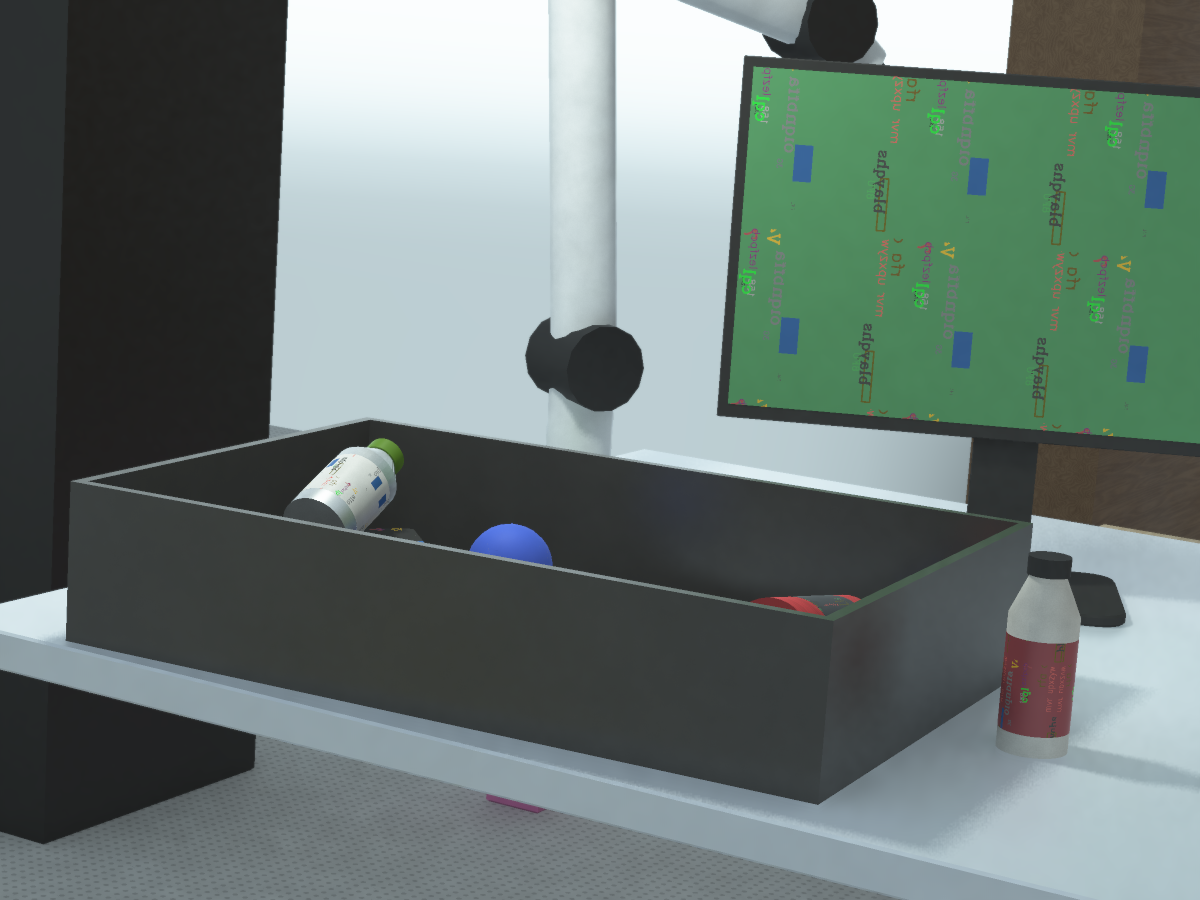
Say the depth of the surface at (551,127). In metres, please. Return JSON.
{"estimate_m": 2.43}
Farther one, the bottle at (351,487) or the surface at (572,849)? Return JSON.
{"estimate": "surface at (572,849)"}
Which of the surface at (761,540) and the surface at (758,702) is at the greater distance from the camera? Return JSON.
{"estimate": "surface at (761,540)"}
distance the monitor at (968,266) and the bottle at (351,487)
In metres, please. Return JSON.
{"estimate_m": 0.62}
